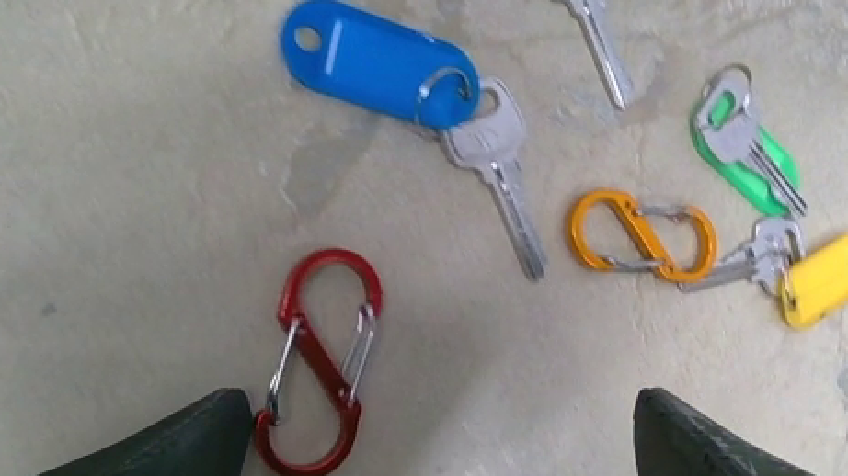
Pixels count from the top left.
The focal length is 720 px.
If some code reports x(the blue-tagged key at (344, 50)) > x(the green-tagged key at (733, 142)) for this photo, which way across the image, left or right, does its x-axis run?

Left

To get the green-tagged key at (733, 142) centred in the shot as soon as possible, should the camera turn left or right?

Right

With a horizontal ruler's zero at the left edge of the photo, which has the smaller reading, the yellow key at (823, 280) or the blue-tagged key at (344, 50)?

The blue-tagged key

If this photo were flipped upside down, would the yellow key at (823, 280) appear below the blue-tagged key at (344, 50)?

No

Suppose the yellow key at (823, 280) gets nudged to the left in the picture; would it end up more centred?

Yes

